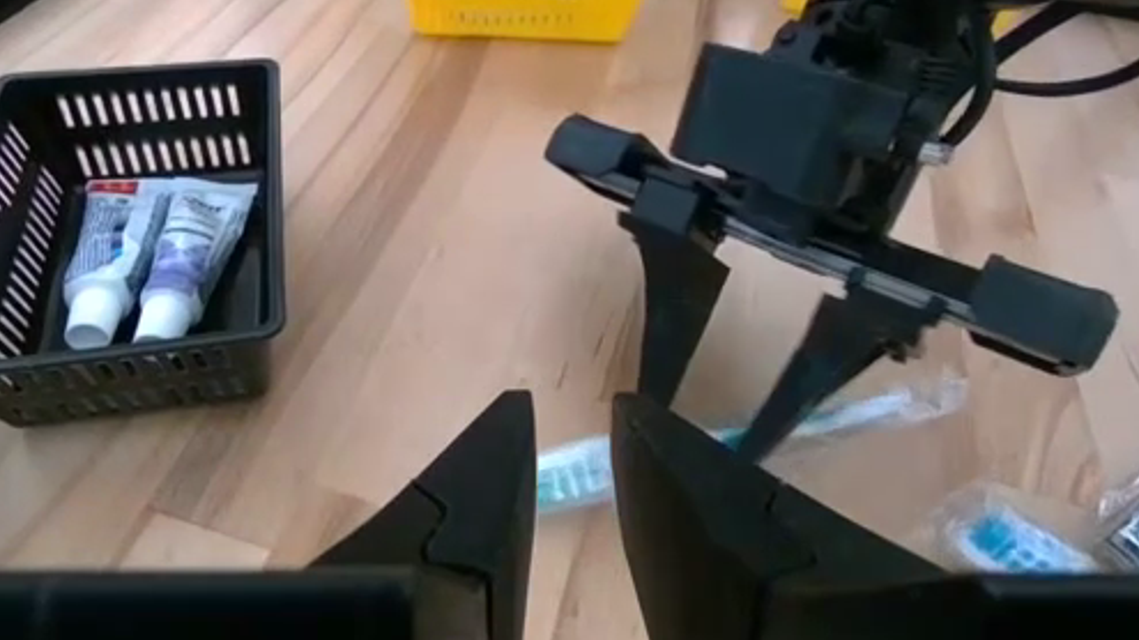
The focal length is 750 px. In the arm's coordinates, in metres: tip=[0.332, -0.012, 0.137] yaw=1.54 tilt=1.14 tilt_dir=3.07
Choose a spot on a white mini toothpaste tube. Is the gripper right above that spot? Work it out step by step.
White mini toothpaste tube: at (120, 217)
Going straight down, the gripper lands: below the picture
Gap right in the picture ≈ -0.163 m
Gap up in the picture ≈ 0.181 m
Picture right, in the arm's axes = (cos(yaw), sin(yaw)) = (cos(1.54), sin(1.54)) = (0.031, 1.000)
Picture up, in the arm's axes = (-sin(yaw), cos(yaw)) = (-1.000, 0.031)
Move = gap right × picture right + gap up × picture up = -0.163 × (0.031, 1.000) + 0.181 × (-1.000, 0.031) = (-0.186, -0.157) m
New position = tip + move = (0.332, -0.012) + (-0.186, -0.157) = (0.146, -0.169) m
Length of the move = √((-0.186)² + (-0.157)²) = 0.243 m
Lined up (within 0.02 m)? 0.243 ≥ 0.02, so no
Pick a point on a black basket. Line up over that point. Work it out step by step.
Black basket: at (83, 125)
Going straight down, the gripper lands: below the picture
Gap right in the picture ≈ -0.186 m
Gap up in the picture ≈ 0.217 m
Picture right, in the arm's axes = (cos(yaw), sin(yaw)) = (cos(1.54), sin(1.54)) = (0.031, 1.000)
Picture up, in the arm's axes = (-sin(yaw), cos(yaw)) = (-1.000, 0.031)
Move = gap right × picture right + gap up × picture up = -0.186 × (0.031, 1.000) + 0.217 × (-1.000, 0.031) = (-0.223, -0.179) m
New position = tip + move = (0.332, -0.012) + (-0.223, -0.179) = (0.109, -0.191) m
Length of the move = √((-0.223)² + (-0.179)²) = 0.286 m
Lined up before moving (within 0.02 m)? 0.286 ≥ 0.02, so no
